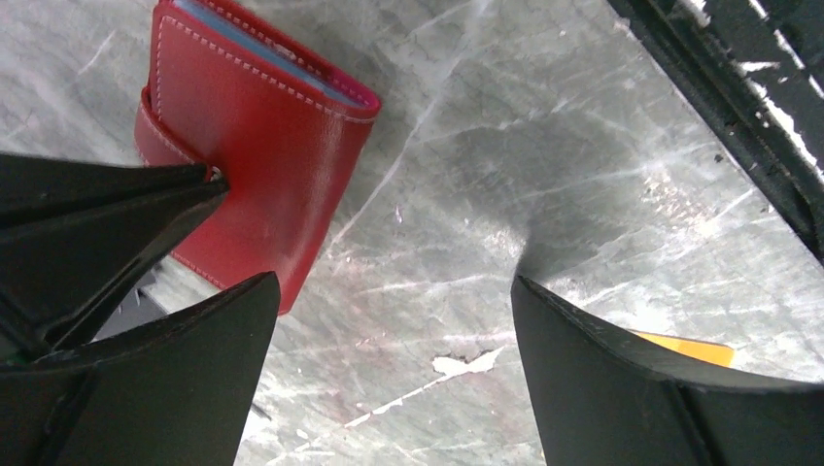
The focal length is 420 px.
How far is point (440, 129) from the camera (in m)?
0.133
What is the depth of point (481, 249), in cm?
15.1
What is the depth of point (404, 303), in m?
0.175
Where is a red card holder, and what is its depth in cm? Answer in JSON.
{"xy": [232, 116], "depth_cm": 13.5}
